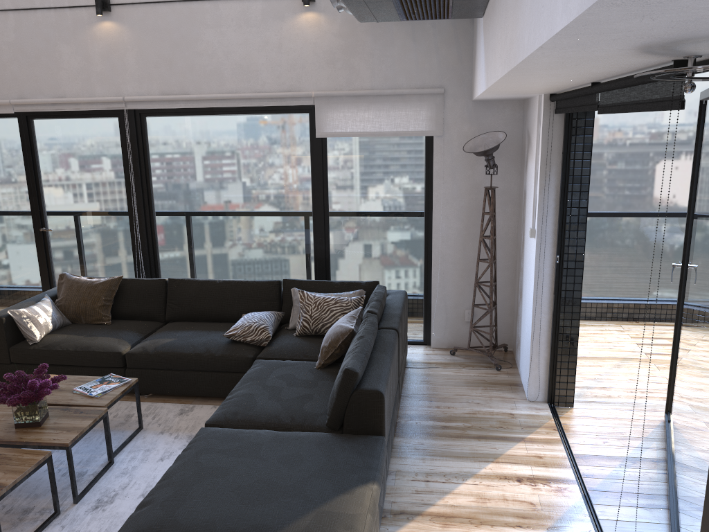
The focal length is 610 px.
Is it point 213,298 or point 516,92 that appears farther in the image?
point 213,298

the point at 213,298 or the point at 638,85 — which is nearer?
the point at 638,85

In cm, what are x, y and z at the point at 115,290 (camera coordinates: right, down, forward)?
(-194, 12, 500)

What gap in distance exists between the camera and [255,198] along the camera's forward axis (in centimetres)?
531

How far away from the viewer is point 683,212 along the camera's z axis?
579cm

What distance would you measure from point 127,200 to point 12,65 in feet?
4.78

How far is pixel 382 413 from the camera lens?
3129 millimetres

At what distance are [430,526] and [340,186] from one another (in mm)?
3002

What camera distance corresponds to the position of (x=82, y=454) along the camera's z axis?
3.66 meters

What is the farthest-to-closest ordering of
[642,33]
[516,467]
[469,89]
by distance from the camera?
[469,89], [516,467], [642,33]

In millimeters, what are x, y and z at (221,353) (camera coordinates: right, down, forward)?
(-933, 547, 4296)

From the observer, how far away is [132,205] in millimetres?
5450

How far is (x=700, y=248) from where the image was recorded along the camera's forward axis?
9.61 feet

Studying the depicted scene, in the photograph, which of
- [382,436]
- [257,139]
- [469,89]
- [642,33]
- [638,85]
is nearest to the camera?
[642,33]

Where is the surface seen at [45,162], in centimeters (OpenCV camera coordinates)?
(-277, -101, 551)

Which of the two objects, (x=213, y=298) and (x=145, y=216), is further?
(x=145, y=216)

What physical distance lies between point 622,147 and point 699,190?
38.7 m

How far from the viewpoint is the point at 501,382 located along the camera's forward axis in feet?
15.0

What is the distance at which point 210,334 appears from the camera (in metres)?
4.61

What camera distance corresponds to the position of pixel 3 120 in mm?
5450

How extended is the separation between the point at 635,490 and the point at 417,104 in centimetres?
311

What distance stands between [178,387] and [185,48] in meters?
2.72

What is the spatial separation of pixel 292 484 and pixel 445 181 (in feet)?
9.89
